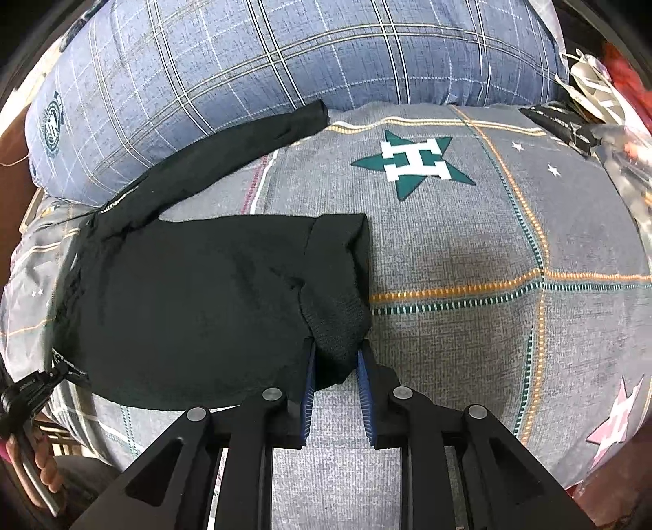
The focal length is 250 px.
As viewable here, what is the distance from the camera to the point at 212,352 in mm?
165

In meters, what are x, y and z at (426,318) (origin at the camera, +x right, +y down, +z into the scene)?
(0.060, 0.023, 0.150)

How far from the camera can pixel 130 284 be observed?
0.224m

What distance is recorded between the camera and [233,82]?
0.848 feet

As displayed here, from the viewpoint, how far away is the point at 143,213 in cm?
24.4

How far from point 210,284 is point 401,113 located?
0.282m

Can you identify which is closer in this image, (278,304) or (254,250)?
(278,304)

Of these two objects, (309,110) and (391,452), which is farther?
(309,110)

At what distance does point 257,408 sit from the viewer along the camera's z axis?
7.2 centimetres

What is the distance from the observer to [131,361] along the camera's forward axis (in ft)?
0.613

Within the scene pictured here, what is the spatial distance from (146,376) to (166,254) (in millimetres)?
126

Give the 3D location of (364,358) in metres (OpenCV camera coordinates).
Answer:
(0.014, 0.034, 0.106)

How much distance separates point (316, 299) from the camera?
14.7 centimetres

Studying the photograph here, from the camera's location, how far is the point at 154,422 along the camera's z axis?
16.2 cm

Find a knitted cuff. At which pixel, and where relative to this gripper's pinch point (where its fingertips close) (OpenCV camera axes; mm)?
[334,322], offset (1, -14, 4)

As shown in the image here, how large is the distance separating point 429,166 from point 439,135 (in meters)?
0.061

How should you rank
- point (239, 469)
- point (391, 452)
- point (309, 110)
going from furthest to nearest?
1. point (309, 110)
2. point (391, 452)
3. point (239, 469)

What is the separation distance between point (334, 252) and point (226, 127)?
1.073 feet
